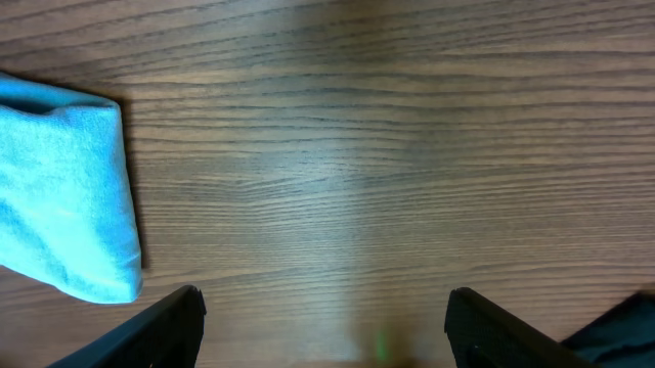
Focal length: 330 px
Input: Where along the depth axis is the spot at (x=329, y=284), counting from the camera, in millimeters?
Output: About 281 millimeters from the camera.
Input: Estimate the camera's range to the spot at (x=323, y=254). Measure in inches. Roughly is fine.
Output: Roughly 10 inches.
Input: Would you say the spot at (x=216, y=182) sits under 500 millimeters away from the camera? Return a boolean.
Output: true
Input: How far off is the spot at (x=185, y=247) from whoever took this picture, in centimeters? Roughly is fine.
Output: It's roughly 26 centimeters from the lens.
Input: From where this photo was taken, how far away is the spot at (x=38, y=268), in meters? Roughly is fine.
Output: Looks like 0.23 meters.
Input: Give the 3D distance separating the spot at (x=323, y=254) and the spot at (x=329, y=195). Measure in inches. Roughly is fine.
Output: I'd say 2 inches.
